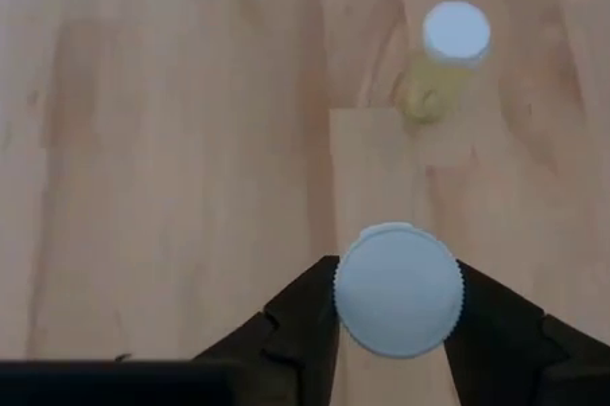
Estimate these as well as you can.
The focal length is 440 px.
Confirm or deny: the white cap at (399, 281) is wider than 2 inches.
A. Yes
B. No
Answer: B. No
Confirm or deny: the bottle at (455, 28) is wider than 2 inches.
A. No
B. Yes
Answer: A. No
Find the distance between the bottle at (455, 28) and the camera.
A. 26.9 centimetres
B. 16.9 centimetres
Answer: B. 16.9 centimetres
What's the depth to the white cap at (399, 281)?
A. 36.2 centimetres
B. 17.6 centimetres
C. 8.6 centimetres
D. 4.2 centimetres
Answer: C. 8.6 centimetres
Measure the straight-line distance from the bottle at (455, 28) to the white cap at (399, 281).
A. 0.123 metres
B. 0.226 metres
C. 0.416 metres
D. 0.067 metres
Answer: A. 0.123 metres
